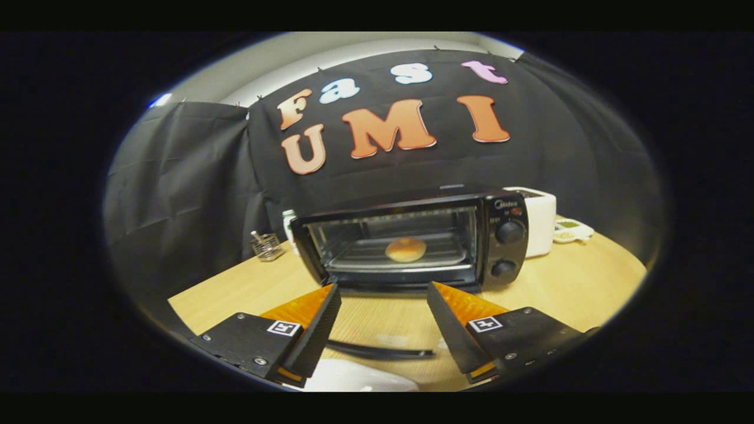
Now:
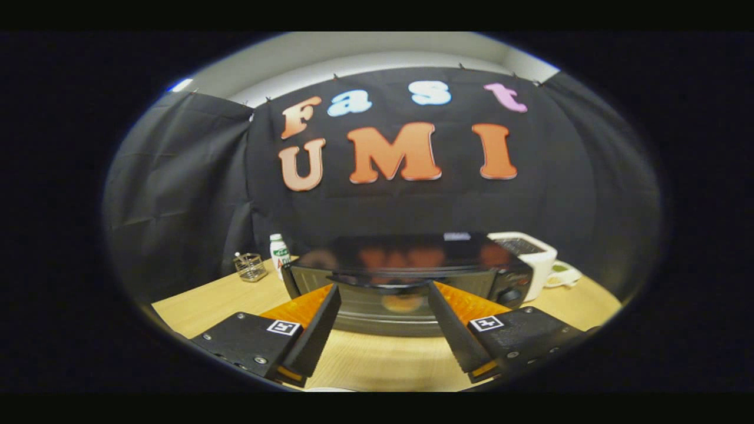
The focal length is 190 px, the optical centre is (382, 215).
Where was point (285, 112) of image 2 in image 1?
[279, 106]
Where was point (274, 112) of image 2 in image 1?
[268, 107]
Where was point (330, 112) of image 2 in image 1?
[322, 100]
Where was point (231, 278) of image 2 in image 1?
[250, 261]
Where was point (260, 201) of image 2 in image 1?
[271, 189]
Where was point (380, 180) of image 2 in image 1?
[380, 153]
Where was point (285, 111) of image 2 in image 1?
[280, 105]
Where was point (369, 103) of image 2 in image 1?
[356, 89]
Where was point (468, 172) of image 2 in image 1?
[461, 138]
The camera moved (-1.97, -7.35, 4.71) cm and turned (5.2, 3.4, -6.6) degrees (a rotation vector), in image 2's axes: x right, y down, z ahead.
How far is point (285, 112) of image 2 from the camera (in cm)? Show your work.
Same point in image 1: (279, 106)
Lens distortion: too large to triangulate
Depth by eye: about 81.1 cm
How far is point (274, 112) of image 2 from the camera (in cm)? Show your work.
Same point in image 1: (268, 107)
Lens distortion: too large to triangulate
Depth by eye: about 82.6 cm
